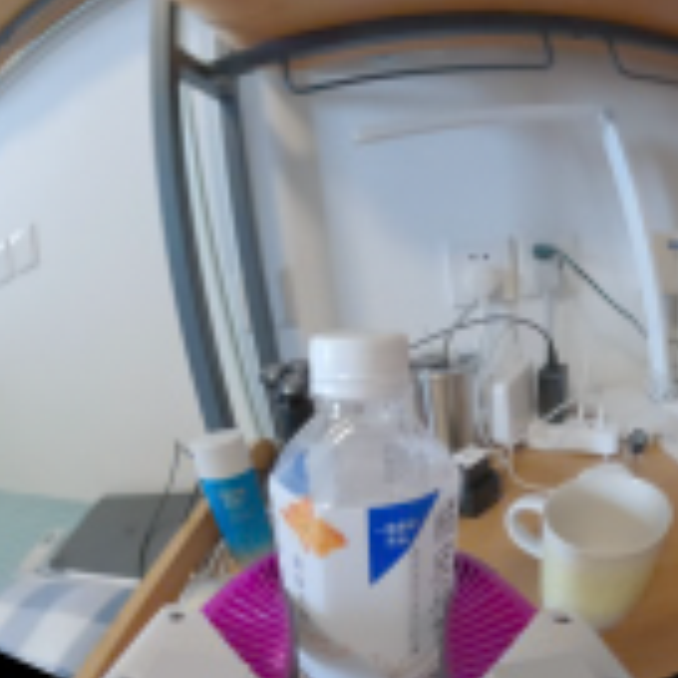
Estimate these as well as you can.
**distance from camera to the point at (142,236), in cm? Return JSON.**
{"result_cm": 65.6}

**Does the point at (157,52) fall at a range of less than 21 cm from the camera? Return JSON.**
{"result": false}

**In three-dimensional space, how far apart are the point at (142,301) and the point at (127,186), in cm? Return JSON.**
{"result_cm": 20.0}

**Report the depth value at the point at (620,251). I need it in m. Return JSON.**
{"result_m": 0.491}

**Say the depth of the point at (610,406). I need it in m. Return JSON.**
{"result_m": 0.477}

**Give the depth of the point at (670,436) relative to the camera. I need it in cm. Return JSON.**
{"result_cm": 37.5}

